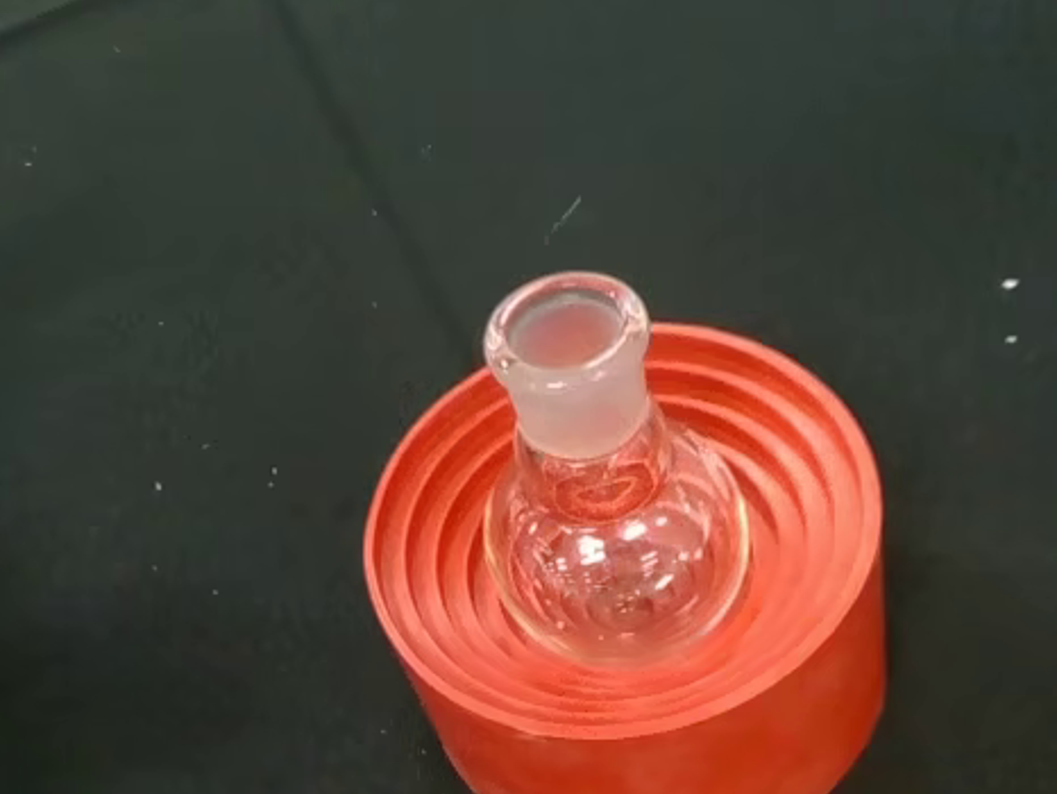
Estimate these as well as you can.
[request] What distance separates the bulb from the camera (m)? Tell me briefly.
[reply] Roughly 0.245 metres.
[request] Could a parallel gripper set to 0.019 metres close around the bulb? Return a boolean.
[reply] false
